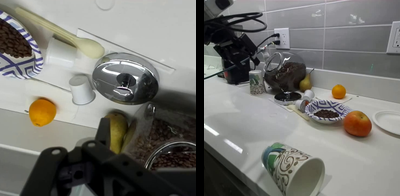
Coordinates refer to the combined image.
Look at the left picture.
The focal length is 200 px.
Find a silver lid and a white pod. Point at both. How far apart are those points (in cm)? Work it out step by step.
Silver lid: at (125, 79), depth ~ 36.3 cm
White pod: at (82, 89), depth ~ 38.8 cm
Difference in the image plane ~ 8.7 cm
Depth difference = 38.8 - 36.3 = 2.5 cm
Total distance = sqrt(difference in the image plane**2 + depth difference**2) = sqrt(8.7**2 + 2.5**2) = 9.1 cm
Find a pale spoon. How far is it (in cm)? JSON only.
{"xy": [90, 47], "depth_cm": 33.5}
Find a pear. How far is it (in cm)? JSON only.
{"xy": [117, 132], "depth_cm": 45.3}
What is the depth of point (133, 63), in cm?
34.3
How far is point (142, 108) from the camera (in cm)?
41.6
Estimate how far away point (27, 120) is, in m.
0.556
